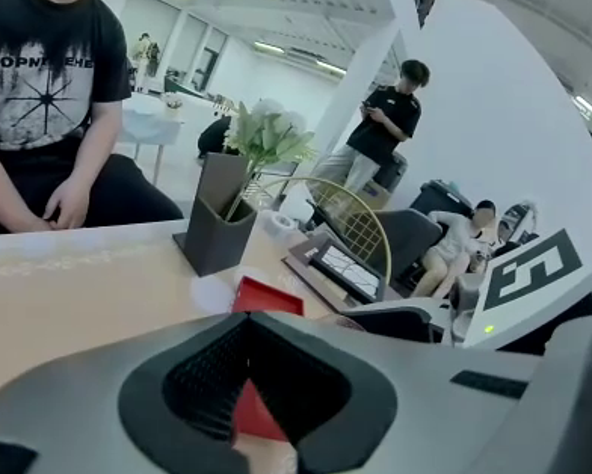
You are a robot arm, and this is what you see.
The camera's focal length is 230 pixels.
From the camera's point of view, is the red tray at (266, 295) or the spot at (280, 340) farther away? the red tray at (266, 295)
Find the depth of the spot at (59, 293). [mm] 159 mm
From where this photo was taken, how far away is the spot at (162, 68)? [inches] 138.2 in
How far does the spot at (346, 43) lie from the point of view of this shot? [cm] 322.4 cm
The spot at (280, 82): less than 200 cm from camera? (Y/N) N
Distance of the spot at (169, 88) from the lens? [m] 3.340 m
